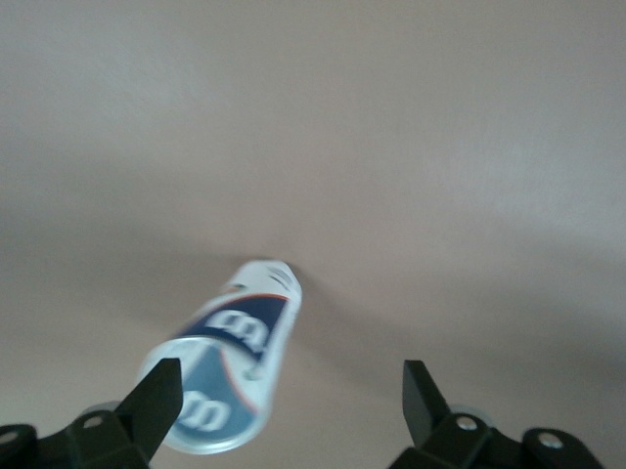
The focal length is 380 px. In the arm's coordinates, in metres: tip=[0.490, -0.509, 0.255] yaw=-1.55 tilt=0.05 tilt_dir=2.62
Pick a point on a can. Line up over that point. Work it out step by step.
Can: at (229, 349)
Spot straight below the gripper: (313, 264)
Offset right in the picture ≈ -0.041 m
Offset up in the picture ≈ -0.009 m
Picture right, in the arm's axes = (cos(yaw), sin(yaw)) = (cos(-1.55), sin(-1.55)) = (0.021, -1.000)
Picture up, in the arm's axes = (-sin(yaw), cos(yaw)) = (1.000, 0.021)
Move = offset right · picture right + offset up · picture up = -0.041 · (0.021, -1.000) + (-0.009) · (1.000, 0.021) = (-0.010, 0.041) m
Goal = tip + move = (0.490, -0.509) + (-0.010, 0.041) = (0.480, -0.468) m
Distance to move = √((-0.010)² + 0.041²) = 0.042 m
Lined up before moving (within 0.02 m)? 0.042 ≥ 0.02, so no
